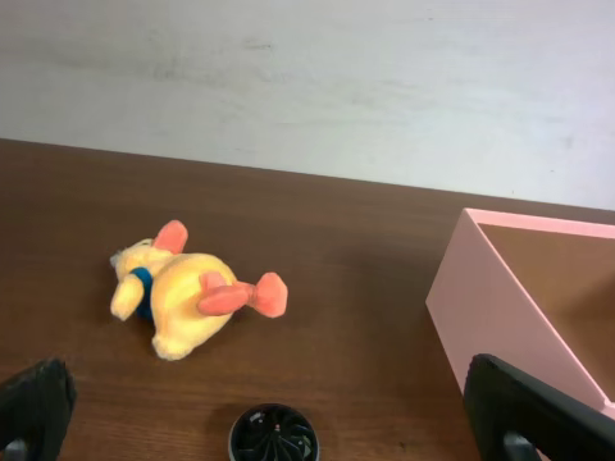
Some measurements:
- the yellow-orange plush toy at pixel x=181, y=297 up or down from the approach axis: down
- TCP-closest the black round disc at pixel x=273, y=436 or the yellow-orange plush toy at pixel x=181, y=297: the black round disc
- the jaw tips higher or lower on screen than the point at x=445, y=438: higher
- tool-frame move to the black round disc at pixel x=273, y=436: right by 0.4 cm, down by 13.9 cm, forward by 9.2 cm
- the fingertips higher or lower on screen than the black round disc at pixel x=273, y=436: higher
